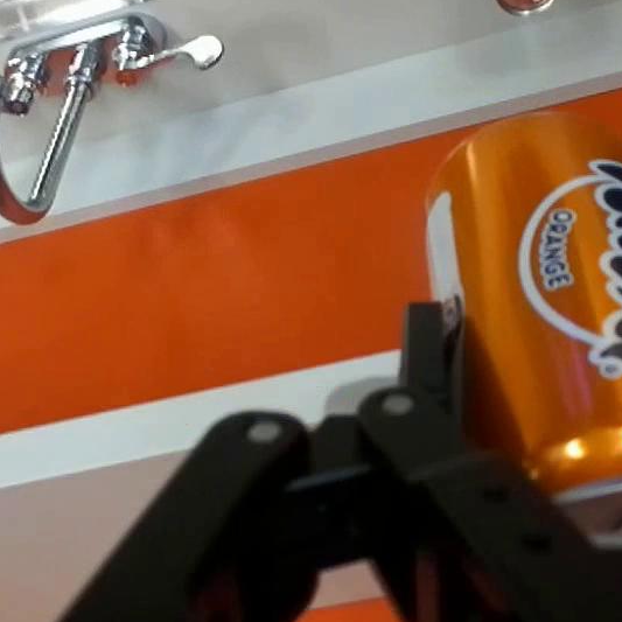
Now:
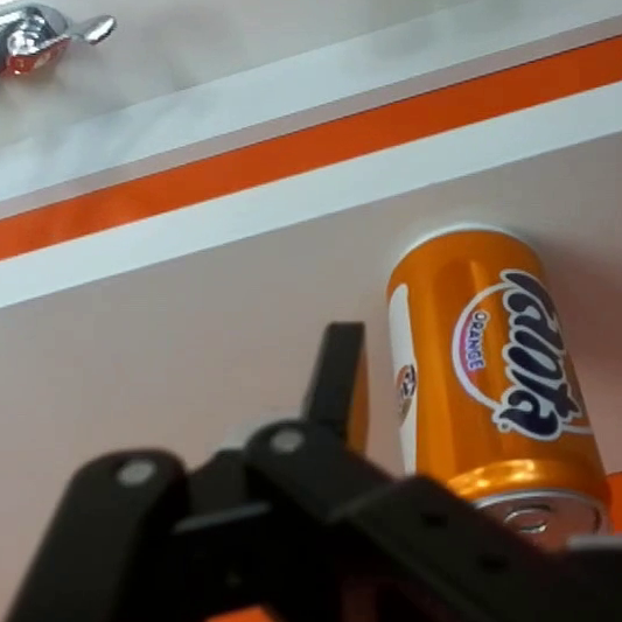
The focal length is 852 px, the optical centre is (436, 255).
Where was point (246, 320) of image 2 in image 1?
hidden
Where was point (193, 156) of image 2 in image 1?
[288, 167]
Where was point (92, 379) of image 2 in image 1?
hidden
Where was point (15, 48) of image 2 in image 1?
[121, 61]
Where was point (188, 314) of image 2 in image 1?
hidden
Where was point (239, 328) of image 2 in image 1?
hidden
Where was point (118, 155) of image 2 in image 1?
[215, 162]
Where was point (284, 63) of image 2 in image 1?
[372, 71]
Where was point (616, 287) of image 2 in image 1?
out of view
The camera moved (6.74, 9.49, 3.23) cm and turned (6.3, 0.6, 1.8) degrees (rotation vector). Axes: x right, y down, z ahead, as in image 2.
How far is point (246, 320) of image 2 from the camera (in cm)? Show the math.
In image 1: hidden, so can't triangulate
Depth: about 30.8 cm
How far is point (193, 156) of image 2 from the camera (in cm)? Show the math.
In image 1: (288, 167)
Lens distortion: small
Without the rotation = (288, 167) rotated by (-6.3, -0.6, -1.8) degrees = (278, 266)
Shift in y = 266 - 156 = 110 px
Pixels from centre = 266 - 255 = 11 px
Depth = (focal length * move down - pixels from centre * move ahead) / shift = (852 * 9.49 - 11 * 3.23) / 110 = (8085.48 - 35.53) / 110 = 8049.95 / 110 = 73.2 cm
